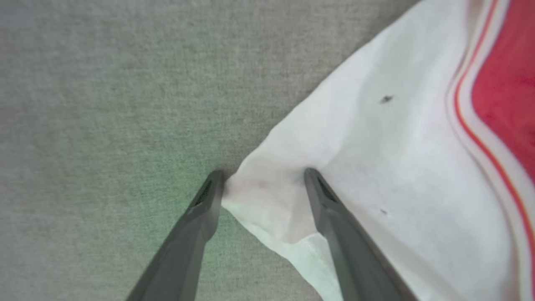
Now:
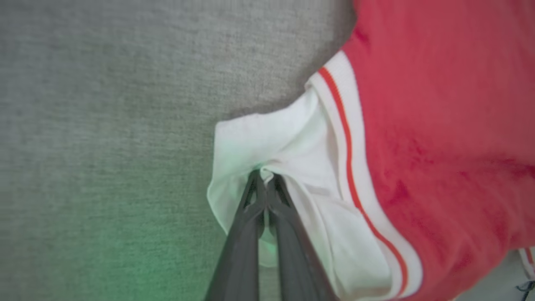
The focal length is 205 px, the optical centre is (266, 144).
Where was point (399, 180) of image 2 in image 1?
out of view
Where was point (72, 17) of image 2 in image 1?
[139, 275]
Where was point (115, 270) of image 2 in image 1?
out of view
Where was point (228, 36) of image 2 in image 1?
[237, 275]
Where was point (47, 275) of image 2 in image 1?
out of view
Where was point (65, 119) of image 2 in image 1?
out of view
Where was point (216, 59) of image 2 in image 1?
[231, 286]
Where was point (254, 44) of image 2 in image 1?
[255, 277]
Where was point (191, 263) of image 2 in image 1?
out of view
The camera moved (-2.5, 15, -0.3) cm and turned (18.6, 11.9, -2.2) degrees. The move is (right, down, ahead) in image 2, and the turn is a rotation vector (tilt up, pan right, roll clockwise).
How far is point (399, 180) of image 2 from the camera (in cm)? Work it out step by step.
Same point in image 1: out of view, so can't triangulate
Depth by eye ≈ 11.6 cm
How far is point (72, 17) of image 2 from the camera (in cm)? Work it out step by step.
Same point in image 1: (139, 275)
Lens distortion: too large to triangulate
Depth by eye ≈ 7.0 cm
